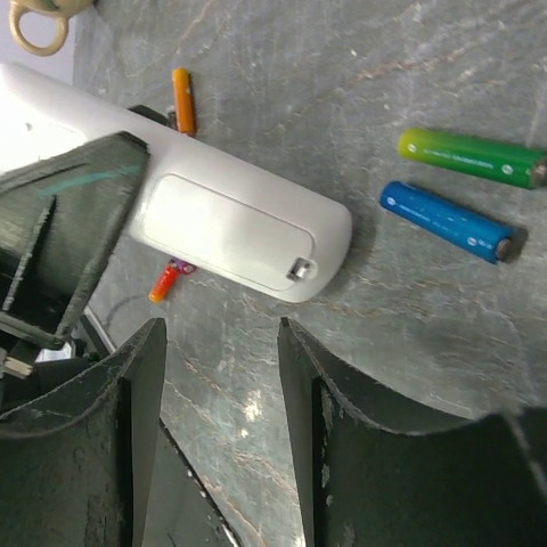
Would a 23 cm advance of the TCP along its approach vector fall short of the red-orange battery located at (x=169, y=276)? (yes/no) No.
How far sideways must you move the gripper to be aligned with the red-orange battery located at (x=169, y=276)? Left: 35 mm.
